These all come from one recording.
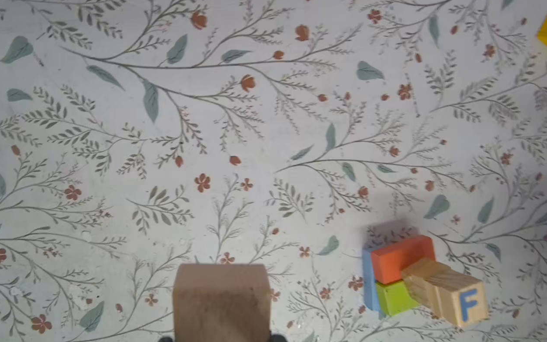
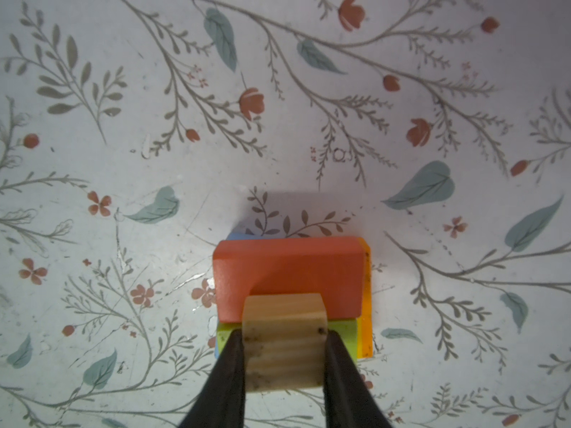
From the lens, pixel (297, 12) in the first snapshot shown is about 12.4 inches away.
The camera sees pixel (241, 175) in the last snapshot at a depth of 4.5 inches.
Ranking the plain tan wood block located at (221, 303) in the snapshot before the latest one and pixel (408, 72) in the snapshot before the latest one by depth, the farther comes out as pixel (408, 72) in the snapshot before the latest one.
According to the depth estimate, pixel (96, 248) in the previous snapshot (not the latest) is 10.3 inches from the camera.
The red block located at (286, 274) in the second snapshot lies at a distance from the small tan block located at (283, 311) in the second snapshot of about 0.5 inches.
